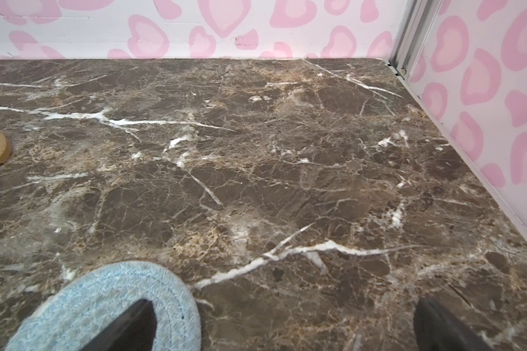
Q1. How much should the claw move across and up or down to aim at the grey-blue coaster at pixel [70, 314]?
A: 123 mm right; 59 mm down B: 123 mm left; 59 mm up C: 123 mm left; 59 mm down D: 123 mm right; 59 mm up
A1. C

Q2. If the gripper moves 20 mm in the direction it points, is it still short of the grey-blue coaster at pixel [70, 314], or not?
A: No B: Yes
A2. B

